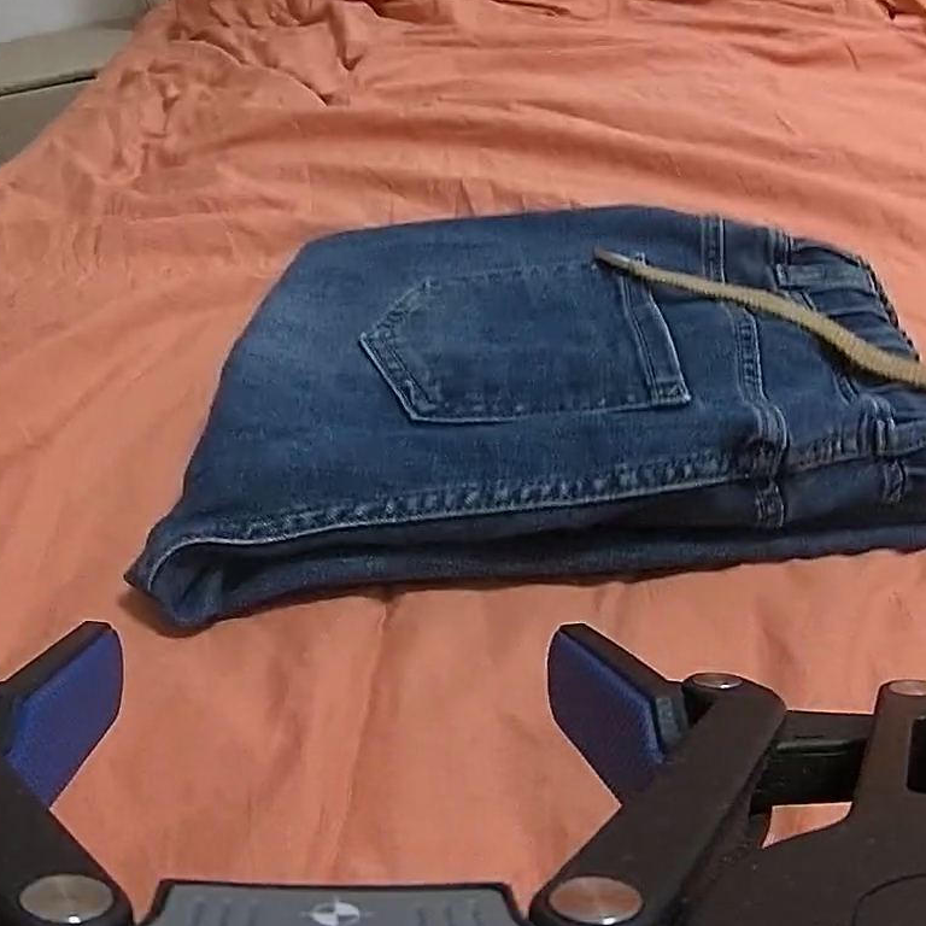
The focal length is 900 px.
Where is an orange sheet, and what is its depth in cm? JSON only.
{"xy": [554, 28], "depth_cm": 87.4}
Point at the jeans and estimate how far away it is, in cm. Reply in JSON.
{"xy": [439, 398], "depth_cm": 37.3}
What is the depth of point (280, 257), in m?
0.535
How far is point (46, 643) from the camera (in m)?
0.312
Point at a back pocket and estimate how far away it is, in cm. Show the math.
Position in the image: (526, 339)
Opposite edges: (369, 356), (667, 329)
Span in the image = sqrt((667 - 369)^2 + (356 - 329)^2) = 299 px
Real span: about 13.5 cm
Distance from the camera = focal length * real span / span in the image = 900 * 13.5 / 299 = 40.6 cm
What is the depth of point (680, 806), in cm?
7.2
